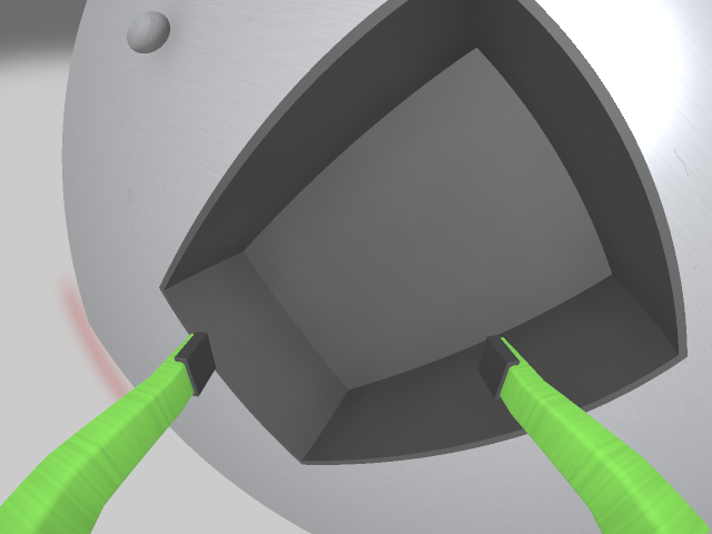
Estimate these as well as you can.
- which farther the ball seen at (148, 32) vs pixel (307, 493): pixel (307, 493)
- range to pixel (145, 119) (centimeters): 21.5
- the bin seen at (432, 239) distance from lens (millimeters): 150
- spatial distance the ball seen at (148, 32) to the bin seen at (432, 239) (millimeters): 286
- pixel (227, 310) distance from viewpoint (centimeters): 17.4
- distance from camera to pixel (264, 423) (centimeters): 15.2
